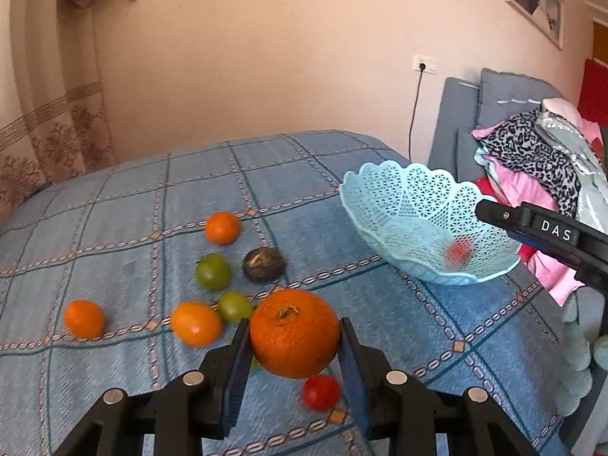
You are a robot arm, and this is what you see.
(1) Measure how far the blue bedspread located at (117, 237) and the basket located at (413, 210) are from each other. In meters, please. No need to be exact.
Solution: As the crow flies, the blue bedspread located at (117, 237) to the basket located at (413, 210) is 0.39 meters.
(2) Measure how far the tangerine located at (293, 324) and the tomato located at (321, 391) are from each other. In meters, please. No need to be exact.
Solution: As the crow flies, the tangerine located at (293, 324) to the tomato located at (321, 391) is 0.10 meters.
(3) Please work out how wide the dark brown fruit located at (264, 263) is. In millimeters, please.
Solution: To grasp the dark brown fruit located at (264, 263), the gripper must open about 40 millimeters.
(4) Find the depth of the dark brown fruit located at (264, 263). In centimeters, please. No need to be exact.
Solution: The distance from the camera to the dark brown fruit located at (264, 263) is 26 centimeters.
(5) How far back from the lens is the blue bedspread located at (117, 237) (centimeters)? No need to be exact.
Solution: From the lens, the blue bedspread located at (117, 237) is about 30 centimeters away.
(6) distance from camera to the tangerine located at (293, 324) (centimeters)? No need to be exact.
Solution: The tangerine located at (293, 324) has a depth from the camera of 10 centimeters.
